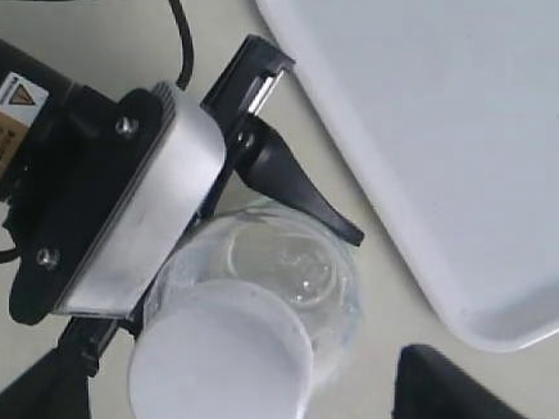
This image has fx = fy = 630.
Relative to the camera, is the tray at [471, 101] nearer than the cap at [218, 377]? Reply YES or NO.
NO
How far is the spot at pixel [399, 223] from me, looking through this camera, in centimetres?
35.2cm
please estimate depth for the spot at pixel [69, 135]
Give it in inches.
8.5in
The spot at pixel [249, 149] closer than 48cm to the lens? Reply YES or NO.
YES
